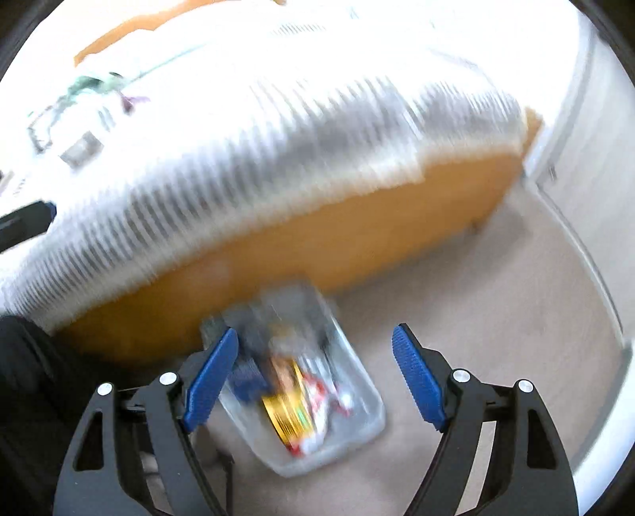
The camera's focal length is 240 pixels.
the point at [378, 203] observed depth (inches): 13.6
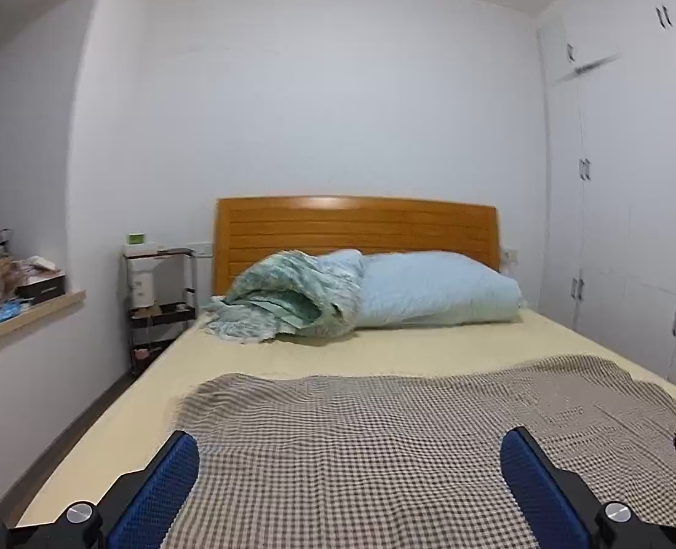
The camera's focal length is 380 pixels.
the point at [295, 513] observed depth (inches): 18.9
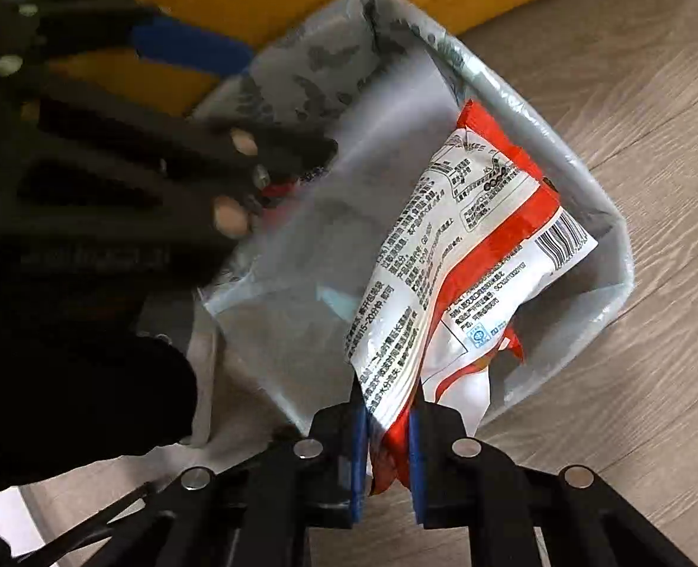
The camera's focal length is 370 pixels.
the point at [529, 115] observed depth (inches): 6.8
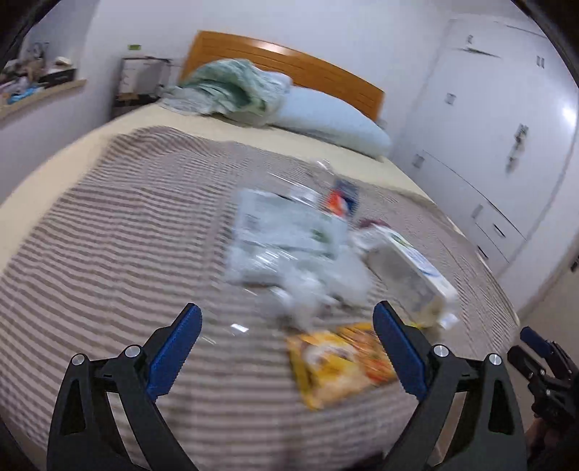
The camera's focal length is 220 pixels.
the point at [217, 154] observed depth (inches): 20.4
